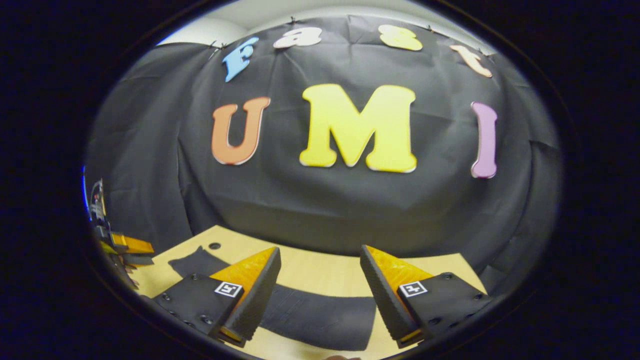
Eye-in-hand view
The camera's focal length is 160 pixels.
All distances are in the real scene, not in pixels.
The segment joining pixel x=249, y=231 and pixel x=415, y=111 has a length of 80.6cm.
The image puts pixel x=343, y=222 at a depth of 51.3cm.
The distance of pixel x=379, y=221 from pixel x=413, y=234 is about 14.5cm.
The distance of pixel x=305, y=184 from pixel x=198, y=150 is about 61.1cm.
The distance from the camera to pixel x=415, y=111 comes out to 39.8cm.
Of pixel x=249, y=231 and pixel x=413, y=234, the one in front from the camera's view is pixel x=413, y=234.
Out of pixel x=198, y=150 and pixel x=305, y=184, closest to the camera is pixel x=305, y=184.
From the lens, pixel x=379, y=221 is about 48.5cm away.
